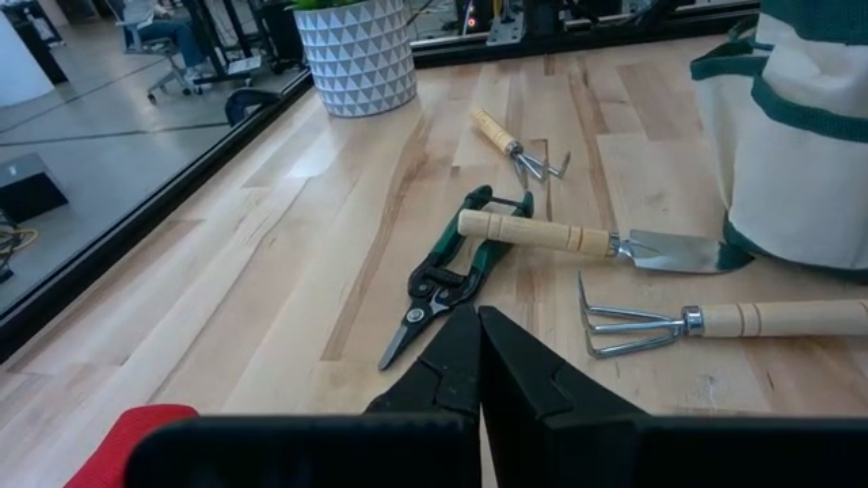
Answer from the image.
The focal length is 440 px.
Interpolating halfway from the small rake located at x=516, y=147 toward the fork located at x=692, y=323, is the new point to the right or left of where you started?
right
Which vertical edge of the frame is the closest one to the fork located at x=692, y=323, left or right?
right
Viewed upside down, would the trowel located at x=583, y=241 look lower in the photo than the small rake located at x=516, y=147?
no
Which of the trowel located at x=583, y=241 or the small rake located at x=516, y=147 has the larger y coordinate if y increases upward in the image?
the small rake
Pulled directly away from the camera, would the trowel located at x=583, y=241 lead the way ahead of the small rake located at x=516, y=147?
no
